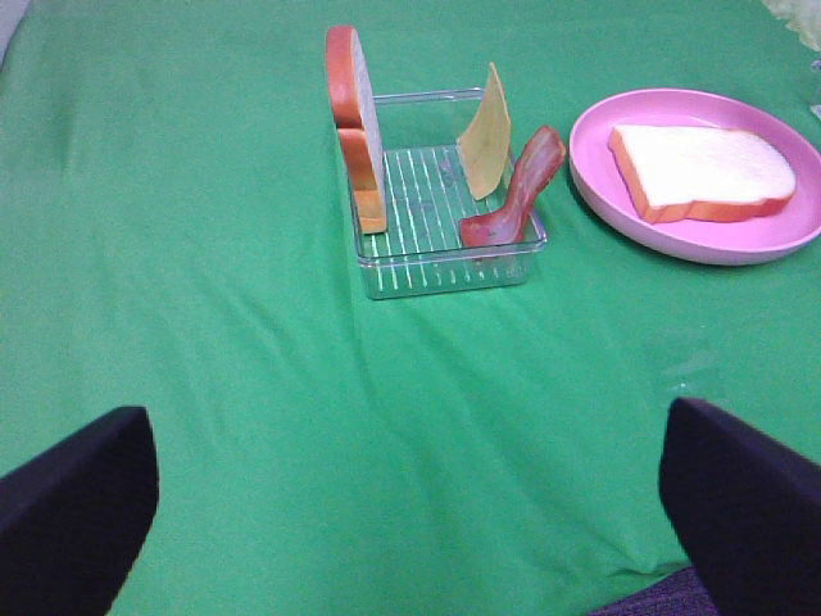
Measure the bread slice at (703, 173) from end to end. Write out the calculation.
Real size: about 13.6 cm
Edge pixels: (621, 173), (793, 173)
Apparent size = 793 - 621 = 172 px
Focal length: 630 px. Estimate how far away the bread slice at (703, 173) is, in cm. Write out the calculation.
Distance = focal length * real size / apparent size = 630 * 13.6 / 172 = 49.8 cm
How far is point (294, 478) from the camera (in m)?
0.376
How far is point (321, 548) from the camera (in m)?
0.351
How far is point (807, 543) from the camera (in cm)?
8.2
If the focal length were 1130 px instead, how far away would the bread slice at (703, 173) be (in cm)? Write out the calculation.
Distance = focal length * real size / apparent size = 1130 * 13.6 / 172 = 89.3 cm
